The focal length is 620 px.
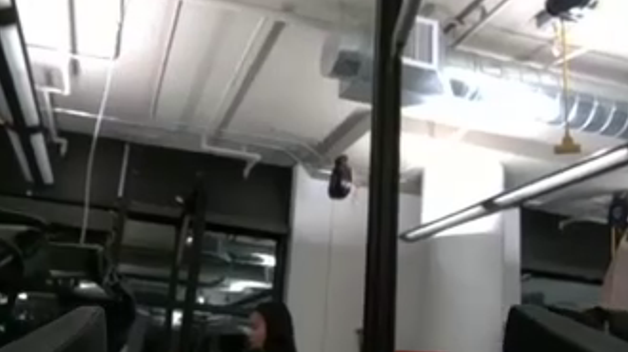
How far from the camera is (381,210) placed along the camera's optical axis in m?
0.79

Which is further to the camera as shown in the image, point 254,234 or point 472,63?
point 254,234

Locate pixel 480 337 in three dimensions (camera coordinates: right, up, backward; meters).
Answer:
(1.208, -1.194, -4.584)

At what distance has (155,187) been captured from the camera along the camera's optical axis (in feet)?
16.23

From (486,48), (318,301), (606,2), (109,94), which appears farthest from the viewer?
(318,301)

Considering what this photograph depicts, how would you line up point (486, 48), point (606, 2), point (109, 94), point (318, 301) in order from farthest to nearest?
point (318, 301), point (109, 94), point (486, 48), point (606, 2)

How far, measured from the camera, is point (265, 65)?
3.76 m

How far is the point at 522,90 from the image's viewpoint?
3.39 metres

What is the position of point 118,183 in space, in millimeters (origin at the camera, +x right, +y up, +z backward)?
(-1588, -61, -4873)

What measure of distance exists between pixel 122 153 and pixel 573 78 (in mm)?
3305

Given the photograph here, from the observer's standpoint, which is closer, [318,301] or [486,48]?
[486,48]

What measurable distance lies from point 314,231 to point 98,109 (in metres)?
1.93

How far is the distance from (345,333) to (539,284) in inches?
67.51

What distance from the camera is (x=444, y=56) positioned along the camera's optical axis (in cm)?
330.5

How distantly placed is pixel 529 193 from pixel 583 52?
92.9 cm

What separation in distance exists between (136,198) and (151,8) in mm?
2021

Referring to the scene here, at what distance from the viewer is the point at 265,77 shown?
390.8cm

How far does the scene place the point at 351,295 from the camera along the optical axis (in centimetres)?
486.1

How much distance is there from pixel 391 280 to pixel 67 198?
441.9cm

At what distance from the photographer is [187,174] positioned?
5.06 meters

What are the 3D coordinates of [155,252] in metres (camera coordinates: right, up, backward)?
(-1.267, -0.604, -4.761)

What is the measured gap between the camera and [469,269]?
4.81 meters

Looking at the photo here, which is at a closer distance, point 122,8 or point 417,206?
point 122,8
